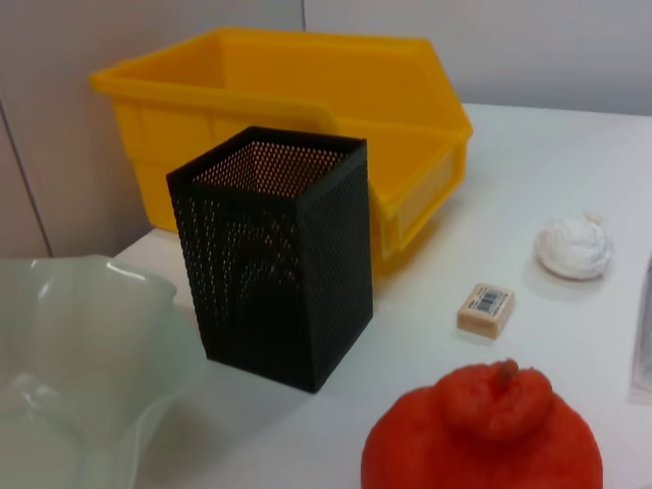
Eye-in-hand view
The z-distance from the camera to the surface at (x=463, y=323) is 34.3 cm.
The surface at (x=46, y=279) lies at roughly 34.2 cm from the camera.
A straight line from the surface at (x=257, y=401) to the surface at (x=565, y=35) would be 52.9 cm long.
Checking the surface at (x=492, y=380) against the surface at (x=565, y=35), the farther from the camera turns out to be the surface at (x=565, y=35).
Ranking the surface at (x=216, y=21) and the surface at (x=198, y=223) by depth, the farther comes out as the surface at (x=216, y=21).
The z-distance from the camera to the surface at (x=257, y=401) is 31.0 cm.
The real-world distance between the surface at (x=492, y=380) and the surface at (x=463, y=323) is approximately 13.7 cm.
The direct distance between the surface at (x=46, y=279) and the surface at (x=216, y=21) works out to 32.2 cm.
